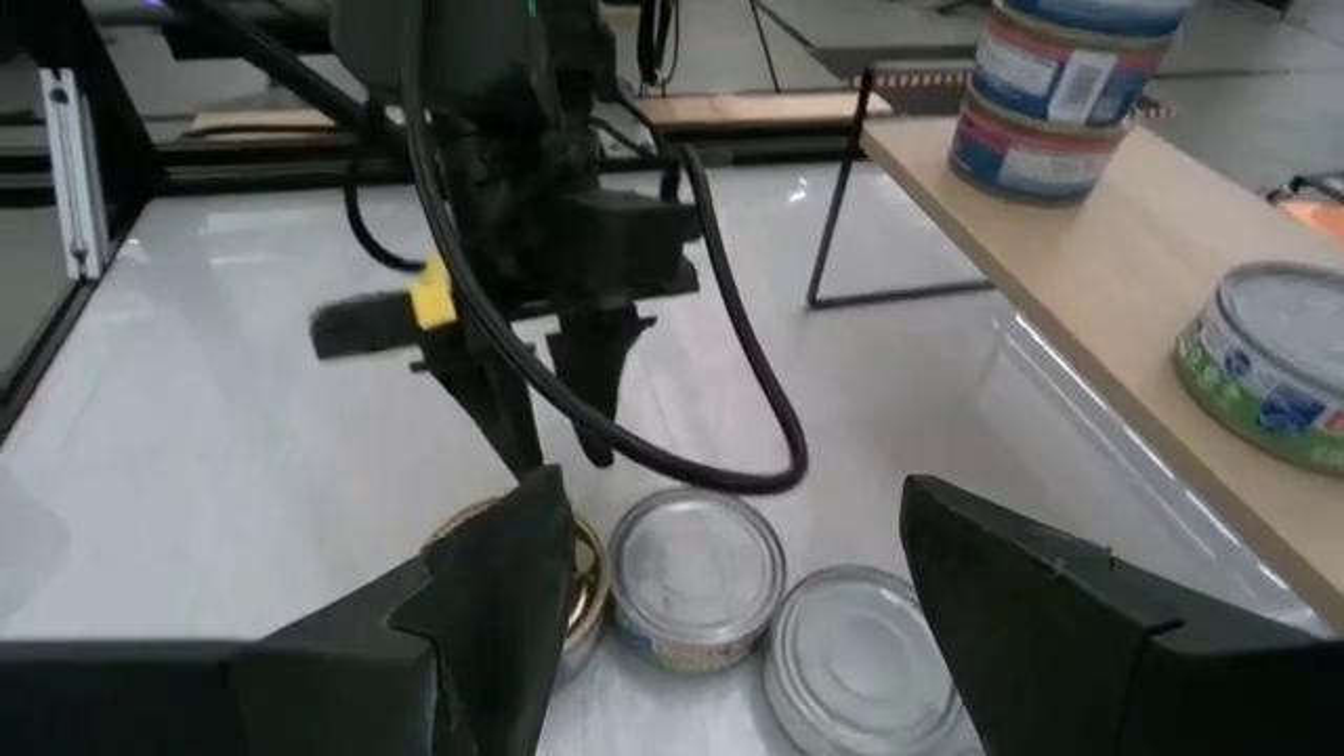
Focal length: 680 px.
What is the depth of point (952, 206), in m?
0.35
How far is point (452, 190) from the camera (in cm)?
28.1
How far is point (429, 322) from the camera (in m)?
0.24
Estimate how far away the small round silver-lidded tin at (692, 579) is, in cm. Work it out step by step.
Real size ≈ 8.0 cm
Opposite edges: (614, 579), (784, 579)
Size in pixels = 784 − 614 = 170 px
Depth = focal length × real size / size in pixels = 680 × 8.0 / 170 = 32.0 cm
